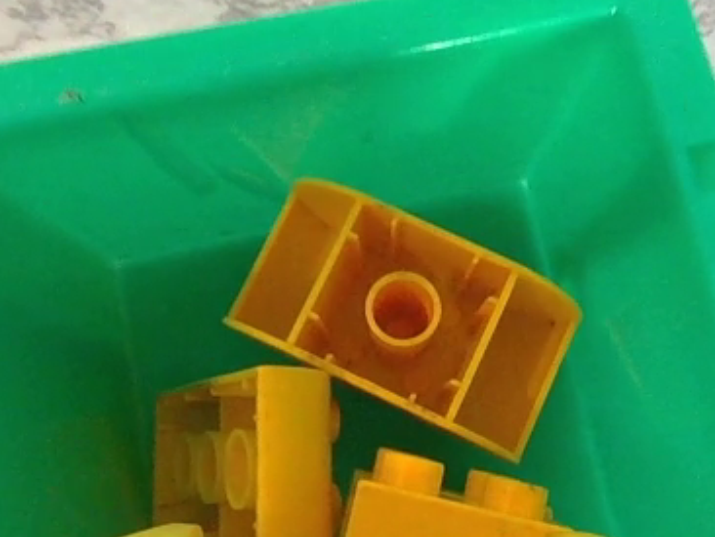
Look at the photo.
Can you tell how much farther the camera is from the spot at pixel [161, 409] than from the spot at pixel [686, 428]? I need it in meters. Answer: 0.046
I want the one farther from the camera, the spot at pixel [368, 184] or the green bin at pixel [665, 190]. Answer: spot at pixel [368, 184]
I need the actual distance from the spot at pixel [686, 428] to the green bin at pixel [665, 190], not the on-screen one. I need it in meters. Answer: 0.038
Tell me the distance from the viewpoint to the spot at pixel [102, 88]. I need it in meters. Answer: 0.108
